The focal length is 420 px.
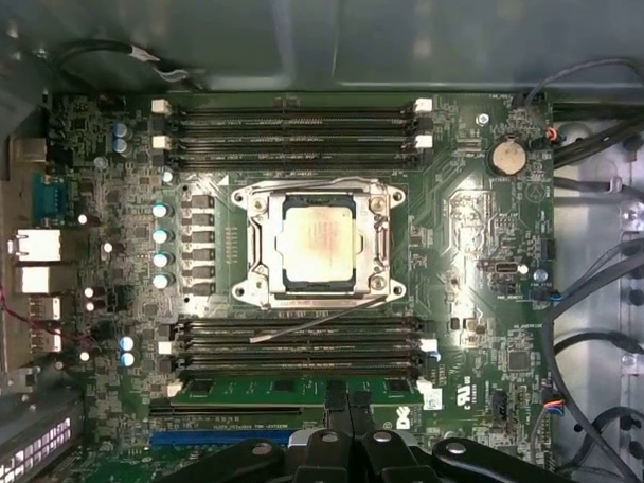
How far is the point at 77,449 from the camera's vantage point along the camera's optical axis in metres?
0.231

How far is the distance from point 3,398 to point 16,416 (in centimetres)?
1.1

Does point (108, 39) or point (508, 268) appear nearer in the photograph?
point (108, 39)

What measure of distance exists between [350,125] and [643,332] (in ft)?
0.741

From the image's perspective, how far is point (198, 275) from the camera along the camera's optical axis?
243 mm

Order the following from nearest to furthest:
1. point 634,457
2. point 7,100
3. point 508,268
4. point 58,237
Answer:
point 7,100, point 58,237, point 508,268, point 634,457

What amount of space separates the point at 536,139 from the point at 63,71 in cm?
25.9

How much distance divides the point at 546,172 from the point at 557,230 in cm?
4.1

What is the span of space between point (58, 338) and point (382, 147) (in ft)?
0.702

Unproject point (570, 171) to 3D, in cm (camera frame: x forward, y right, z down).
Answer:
(27.1, 16.1, -4.6)

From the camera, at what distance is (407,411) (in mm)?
251

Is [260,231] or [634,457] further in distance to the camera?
[634,457]

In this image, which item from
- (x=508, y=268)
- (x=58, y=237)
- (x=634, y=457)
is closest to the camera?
(x=58, y=237)

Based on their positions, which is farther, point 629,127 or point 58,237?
point 629,127

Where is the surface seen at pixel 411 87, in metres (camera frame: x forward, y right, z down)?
(0.247, 0.052, -0.090)

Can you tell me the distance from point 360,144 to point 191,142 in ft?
0.325

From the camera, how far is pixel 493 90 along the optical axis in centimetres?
25.2

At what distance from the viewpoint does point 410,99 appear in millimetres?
251

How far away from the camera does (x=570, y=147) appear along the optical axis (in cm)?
26.3

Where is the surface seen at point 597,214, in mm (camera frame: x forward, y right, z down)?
(270, 178, -17)

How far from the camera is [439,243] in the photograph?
0.828ft

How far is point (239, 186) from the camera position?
250 mm

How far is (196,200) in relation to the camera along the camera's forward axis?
24.3cm
